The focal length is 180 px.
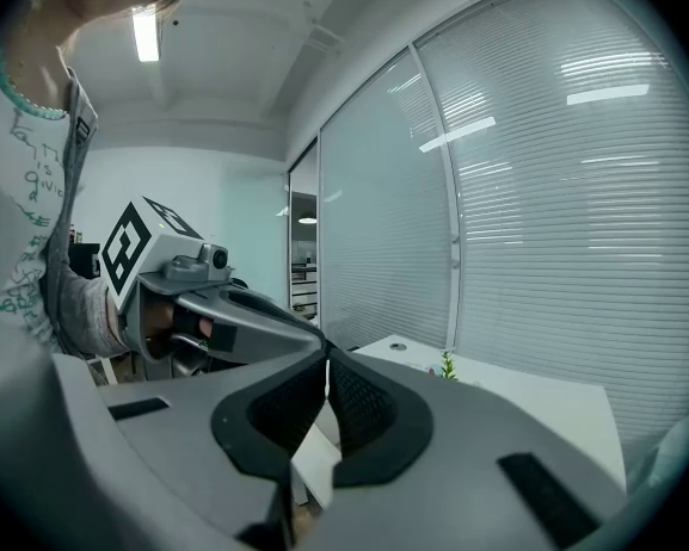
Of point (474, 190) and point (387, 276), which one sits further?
point (387, 276)

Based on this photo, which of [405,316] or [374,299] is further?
[374,299]

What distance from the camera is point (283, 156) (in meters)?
2.178

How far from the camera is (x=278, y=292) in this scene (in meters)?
2.333

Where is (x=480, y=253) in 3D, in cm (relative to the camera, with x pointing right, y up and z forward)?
(51.6, 7.6, 59.8)

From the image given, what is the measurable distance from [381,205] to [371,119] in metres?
0.609

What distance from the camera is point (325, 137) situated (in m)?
1.369

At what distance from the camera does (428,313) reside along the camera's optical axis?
2.605 feet

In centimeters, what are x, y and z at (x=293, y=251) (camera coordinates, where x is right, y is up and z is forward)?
(-69.9, 33.1, 238.3)

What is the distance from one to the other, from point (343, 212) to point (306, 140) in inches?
47.13

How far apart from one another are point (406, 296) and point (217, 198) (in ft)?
7.604

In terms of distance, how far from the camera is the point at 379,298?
104.1 centimetres

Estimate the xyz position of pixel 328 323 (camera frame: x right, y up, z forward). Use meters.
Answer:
(-0.129, -0.412, 1.512)

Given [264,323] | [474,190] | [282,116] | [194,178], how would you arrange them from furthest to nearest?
1. [282,116]
2. [194,178]
3. [474,190]
4. [264,323]

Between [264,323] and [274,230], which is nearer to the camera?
[264,323]

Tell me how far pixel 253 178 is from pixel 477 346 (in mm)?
2691

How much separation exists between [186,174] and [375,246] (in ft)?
7.867

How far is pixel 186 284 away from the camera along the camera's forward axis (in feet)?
0.335

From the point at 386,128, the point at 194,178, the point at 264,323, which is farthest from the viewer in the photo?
the point at 194,178

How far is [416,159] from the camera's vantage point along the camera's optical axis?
75.2 centimetres

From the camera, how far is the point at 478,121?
0.489 meters

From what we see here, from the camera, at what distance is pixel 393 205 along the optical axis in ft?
2.950

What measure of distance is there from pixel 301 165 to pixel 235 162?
878 millimetres
